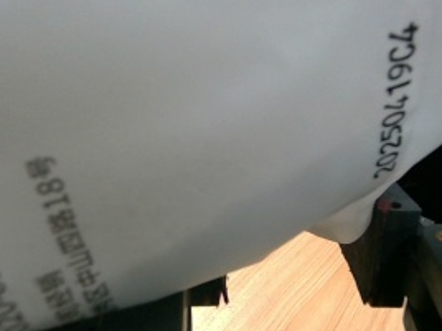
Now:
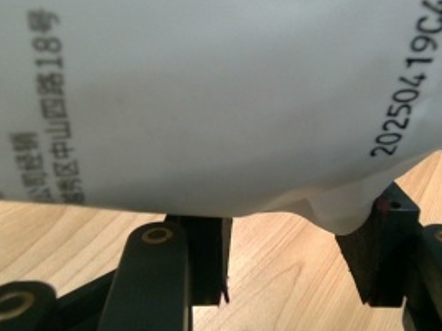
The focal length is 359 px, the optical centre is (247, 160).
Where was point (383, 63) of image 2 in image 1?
moved
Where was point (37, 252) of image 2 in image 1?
out of view
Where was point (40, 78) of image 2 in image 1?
moved
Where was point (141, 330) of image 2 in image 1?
on the gripper
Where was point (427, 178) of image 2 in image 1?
hidden
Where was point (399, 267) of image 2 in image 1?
on the gripper
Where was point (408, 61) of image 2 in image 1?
moved
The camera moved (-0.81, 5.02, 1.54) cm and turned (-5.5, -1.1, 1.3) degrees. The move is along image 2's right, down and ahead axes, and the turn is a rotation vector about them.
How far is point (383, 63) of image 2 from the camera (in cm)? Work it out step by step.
Match in image 1: it moved, so can't triangulate
Depth by eye ≈ 5.0 cm
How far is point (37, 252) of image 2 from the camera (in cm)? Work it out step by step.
Match in image 1: out of view, so can't triangulate
Depth by eye ≈ 17.6 cm
